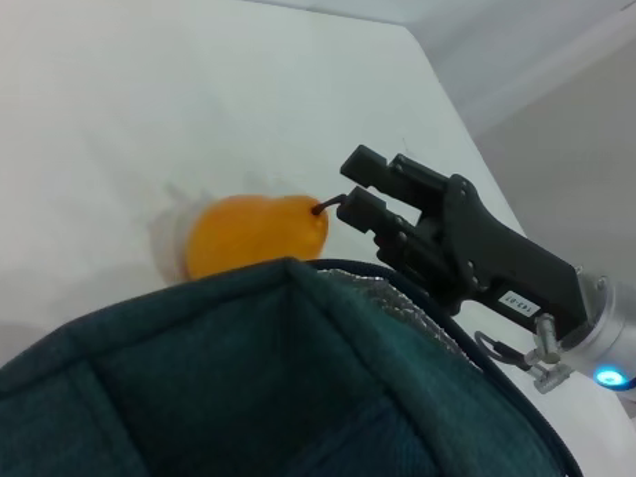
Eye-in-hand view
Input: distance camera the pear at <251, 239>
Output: 16.4 inches
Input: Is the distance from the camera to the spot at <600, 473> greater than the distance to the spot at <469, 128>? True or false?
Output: False
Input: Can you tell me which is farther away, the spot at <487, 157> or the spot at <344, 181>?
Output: The spot at <487, 157>
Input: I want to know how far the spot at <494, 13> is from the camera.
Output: 38.0 inches
